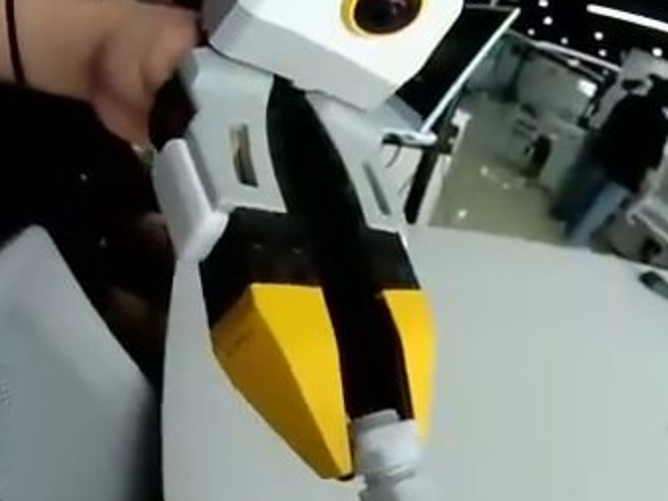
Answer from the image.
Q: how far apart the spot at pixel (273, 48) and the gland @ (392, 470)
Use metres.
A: 0.131 metres.
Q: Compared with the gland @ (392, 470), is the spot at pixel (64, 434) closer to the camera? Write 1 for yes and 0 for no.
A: 0
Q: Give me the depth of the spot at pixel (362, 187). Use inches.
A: 5.7 inches.
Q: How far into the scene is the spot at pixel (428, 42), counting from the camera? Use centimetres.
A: 14.3 centimetres.
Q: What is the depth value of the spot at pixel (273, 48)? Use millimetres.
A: 129 millimetres.
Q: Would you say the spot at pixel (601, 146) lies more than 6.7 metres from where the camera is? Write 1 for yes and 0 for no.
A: 0
